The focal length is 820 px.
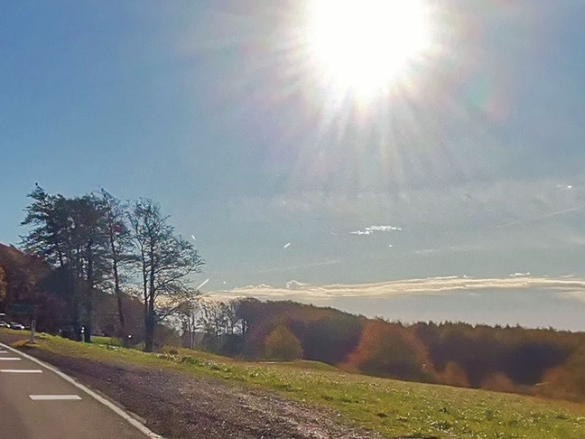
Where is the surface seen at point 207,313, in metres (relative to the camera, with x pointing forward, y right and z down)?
(76.83, -8.37, 8.81)

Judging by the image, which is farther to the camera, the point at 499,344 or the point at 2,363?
the point at 499,344

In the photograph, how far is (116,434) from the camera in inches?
434

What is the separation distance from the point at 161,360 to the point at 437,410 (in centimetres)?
1518

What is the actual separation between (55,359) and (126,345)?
40.3 meters

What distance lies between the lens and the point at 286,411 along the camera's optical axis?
13804mm

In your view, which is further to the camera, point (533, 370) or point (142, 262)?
point (142, 262)

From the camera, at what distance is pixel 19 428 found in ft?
37.0

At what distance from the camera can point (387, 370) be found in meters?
59.5

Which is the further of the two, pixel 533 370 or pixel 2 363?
pixel 533 370

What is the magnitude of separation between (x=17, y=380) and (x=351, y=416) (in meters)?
7.99

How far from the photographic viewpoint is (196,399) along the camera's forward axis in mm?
15058

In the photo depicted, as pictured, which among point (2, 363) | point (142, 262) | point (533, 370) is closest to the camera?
point (2, 363)

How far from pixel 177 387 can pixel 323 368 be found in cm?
2793

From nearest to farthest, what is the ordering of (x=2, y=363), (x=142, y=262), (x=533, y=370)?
(x=2, y=363) → (x=533, y=370) → (x=142, y=262)

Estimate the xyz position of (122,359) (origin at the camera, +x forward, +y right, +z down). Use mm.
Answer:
(27134, -5803, 4662)

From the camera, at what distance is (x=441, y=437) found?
11.3 meters

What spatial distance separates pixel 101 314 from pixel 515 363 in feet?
120

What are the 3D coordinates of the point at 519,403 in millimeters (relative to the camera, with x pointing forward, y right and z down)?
(21115, 5351, 4444)

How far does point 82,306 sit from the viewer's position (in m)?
71.1

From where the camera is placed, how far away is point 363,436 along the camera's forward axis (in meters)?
11.4

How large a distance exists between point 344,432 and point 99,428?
342 centimetres

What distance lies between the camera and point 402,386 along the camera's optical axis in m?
27.5
